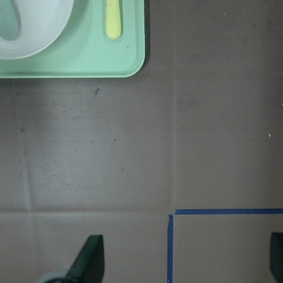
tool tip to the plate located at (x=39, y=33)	38.0 centimetres.
